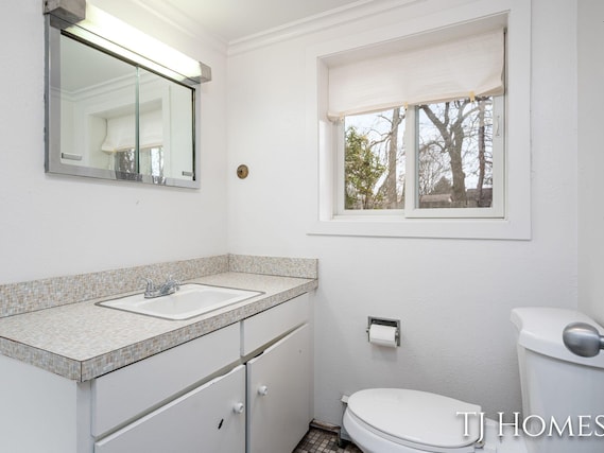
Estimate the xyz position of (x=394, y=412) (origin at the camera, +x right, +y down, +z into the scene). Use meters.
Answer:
(0.32, 0.65, 1.22)

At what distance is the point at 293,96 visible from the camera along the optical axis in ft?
6.27

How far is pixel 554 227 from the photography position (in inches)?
55.4

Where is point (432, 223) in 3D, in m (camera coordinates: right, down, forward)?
(0.60, -0.01, 1.62)

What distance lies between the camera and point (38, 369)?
822mm

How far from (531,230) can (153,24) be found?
74.4 inches

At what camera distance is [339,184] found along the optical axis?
79.1 inches

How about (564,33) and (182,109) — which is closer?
(564,33)

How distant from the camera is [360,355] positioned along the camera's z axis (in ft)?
5.77

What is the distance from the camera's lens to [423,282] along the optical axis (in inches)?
64.2

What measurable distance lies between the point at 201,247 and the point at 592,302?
5.55 feet

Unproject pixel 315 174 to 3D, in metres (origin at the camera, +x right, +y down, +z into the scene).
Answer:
(0.07, -0.28, 1.85)

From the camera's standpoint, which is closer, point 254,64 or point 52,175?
point 52,175

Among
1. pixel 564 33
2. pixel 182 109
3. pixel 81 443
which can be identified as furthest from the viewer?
pixel 182 109

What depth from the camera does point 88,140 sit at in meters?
1.30

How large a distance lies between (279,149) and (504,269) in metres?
1.24

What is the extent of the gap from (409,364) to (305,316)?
1.76 feet

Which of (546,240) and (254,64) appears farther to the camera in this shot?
(254,64)

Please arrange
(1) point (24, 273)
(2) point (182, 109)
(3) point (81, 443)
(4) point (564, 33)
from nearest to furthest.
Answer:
(3) point (81, 443), (1) point (24, 273), (4) point (564, 33), (2) point (182, 109)

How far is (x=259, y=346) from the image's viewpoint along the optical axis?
136 centimetres

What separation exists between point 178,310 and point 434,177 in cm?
139

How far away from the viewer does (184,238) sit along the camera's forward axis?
1782mm

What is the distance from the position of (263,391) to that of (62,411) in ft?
2.35
